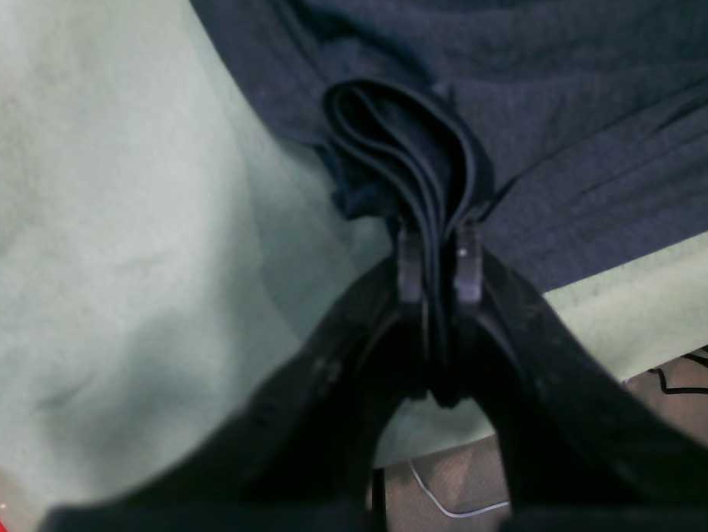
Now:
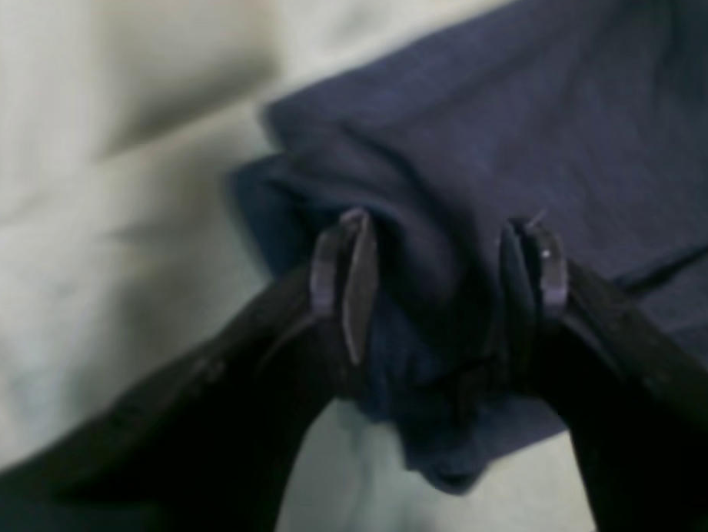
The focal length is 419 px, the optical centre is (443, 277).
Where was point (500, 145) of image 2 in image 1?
out of view
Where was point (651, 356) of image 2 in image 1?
on the gripper
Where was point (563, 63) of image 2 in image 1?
out of view
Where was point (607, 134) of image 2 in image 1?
out of view
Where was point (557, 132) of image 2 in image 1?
out of view
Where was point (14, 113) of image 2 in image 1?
out of view
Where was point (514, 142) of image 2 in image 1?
out of view
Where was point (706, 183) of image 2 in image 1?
out of view
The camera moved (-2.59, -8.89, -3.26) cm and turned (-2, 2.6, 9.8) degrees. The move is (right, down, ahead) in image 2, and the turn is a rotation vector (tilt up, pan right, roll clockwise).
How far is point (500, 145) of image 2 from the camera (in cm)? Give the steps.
Same point in image 1: out of view, so can't triangulate
Depth by eye: about 13.8 cm
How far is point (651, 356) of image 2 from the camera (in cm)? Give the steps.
Same point in image 1: it moves with the camera, so can't triangulate
Depth by eye: about 6.5 cm
